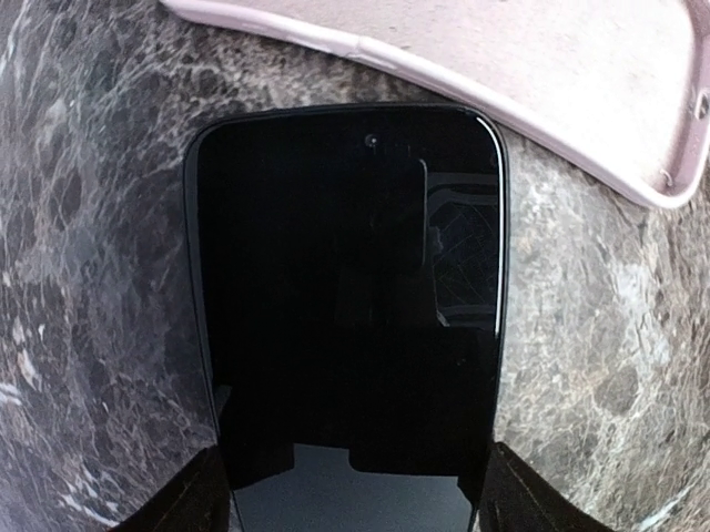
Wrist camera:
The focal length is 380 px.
Input: Of the surface at (135,464) and the black phone @ (350,288), which sits deeper in the scene?
Output: Of the surface at (135,464) and the black phone @ (350,288), the one farther from the camera is the surface at (135,464).
Input: What's the depth to the surface at (483,80)?
Output: The z-distance from the camera to the surface at (483,80) is 0.075 m.
Input: Can you tell how far the surface at (510,198) is from the camera?
Output: Seen from the camera, the surface at (510,198) lies at a depth of 0.082 m.
Input: What's the depth to the surface at (306,449)?
Output: In camera coordinates, the surface at (306,449) has a depth of 0.090 m.
Input: How far does the surface at (183,359) lie from the point of view of this shot?
Output: From the viewpoint of this photo, the surface at (183,359) is 0.097 m away.
Input: How far from the surface at (306,449) is the black phone @ (350,288)?
Output: The Euclidean distance from the black phone @ (350,288) to the surface at (306,449) measures 0.044 m.
